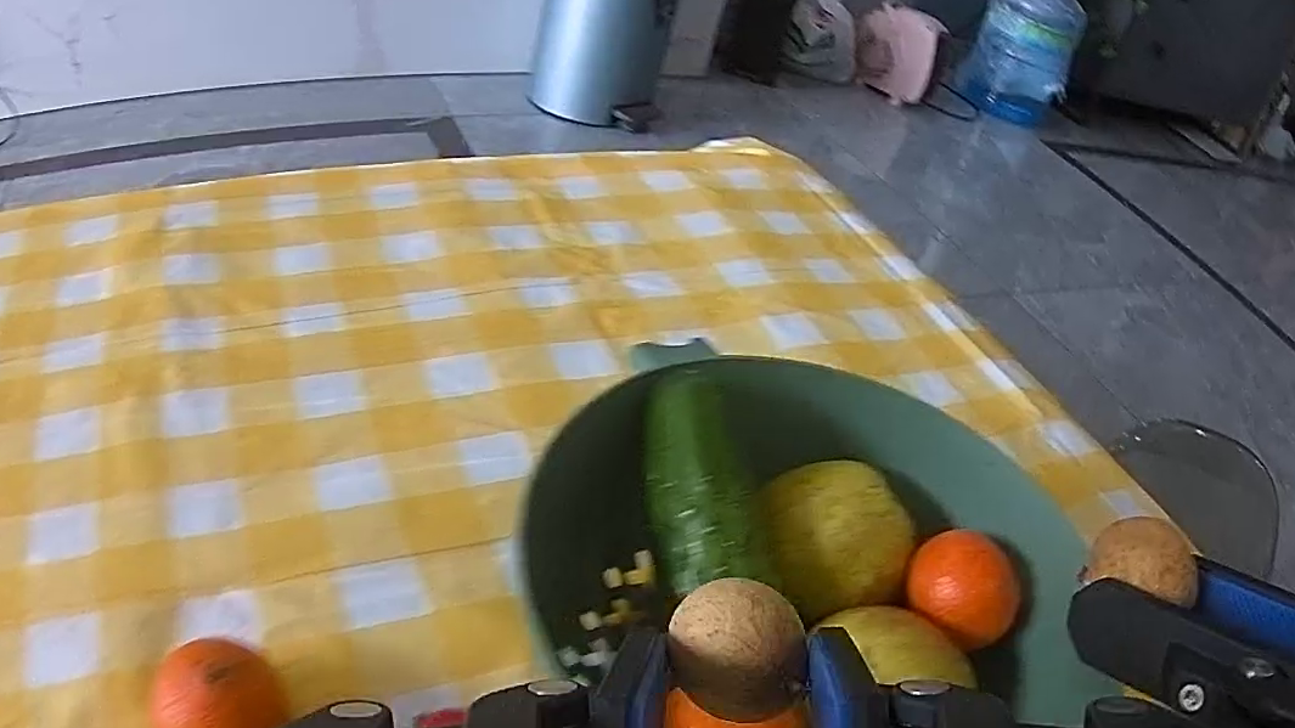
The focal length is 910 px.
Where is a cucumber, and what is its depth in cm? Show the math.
Position in the image: (698, 492)
Endpoints: (645, 494), (746, 472)
Span in the image = √((746 - 645)² + (494 - 472)²) = 103 px
True span ≈ 3.4 cm
Distance = focal length · true span / span in the image = 910 · 3.4 / 103 = 30.0 cm
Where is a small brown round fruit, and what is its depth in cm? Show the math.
Position in the image: (732, 635)
Endpoints: (736, 579), (736, 721)
Span in the image = 721 - 579 = 142 px
True span ≈ 2.4 cm
Distance = focal length · true span / span in the image = 910 · 2.4 / 142 = 15.4 cm
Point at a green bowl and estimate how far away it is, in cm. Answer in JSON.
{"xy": [793, 416], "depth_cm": 34.7}
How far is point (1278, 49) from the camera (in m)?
2.854
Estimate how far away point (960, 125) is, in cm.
221.7
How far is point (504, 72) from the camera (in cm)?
168.7
